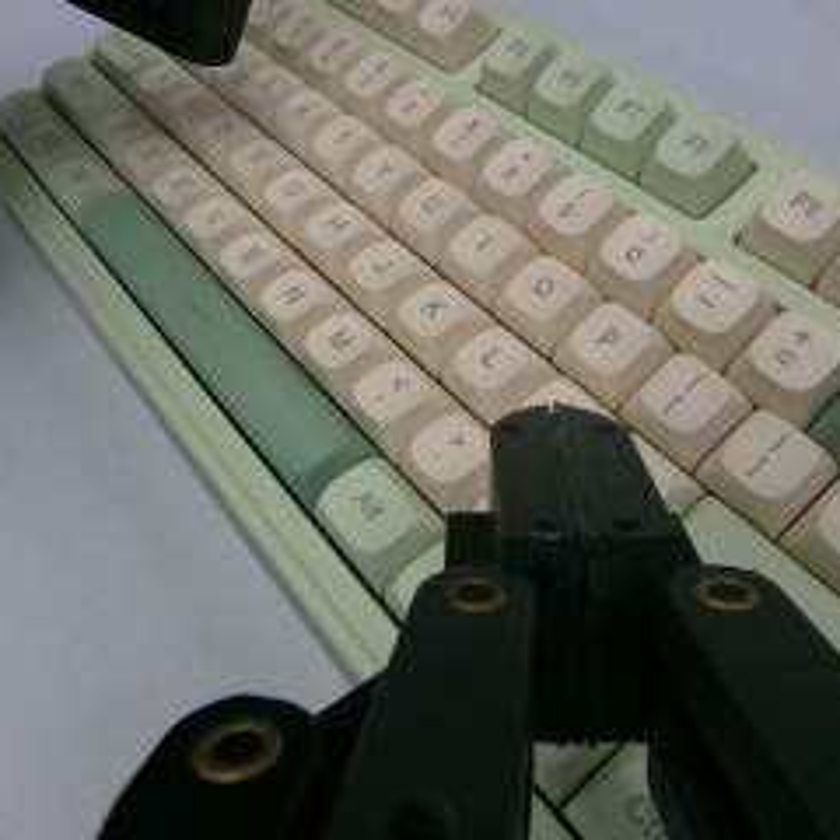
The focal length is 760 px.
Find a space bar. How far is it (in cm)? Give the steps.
Pixel: (292, 425)
Endpoints: (190, 366), (247, 315)
Apparent size = sqrt((247 - 190)^2 + (366 - 315)^2) = 76 px
Real size ≈ 1.7 cm
Distance from the camera = focal length * real size / apparent size = 760 * 1.7 / 76 = 17.0 cm
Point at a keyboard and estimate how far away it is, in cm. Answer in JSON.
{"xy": [400, 229], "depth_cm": 18.0}
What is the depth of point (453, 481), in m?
0.140
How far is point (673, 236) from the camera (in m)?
0.154
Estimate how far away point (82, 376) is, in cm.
21.0
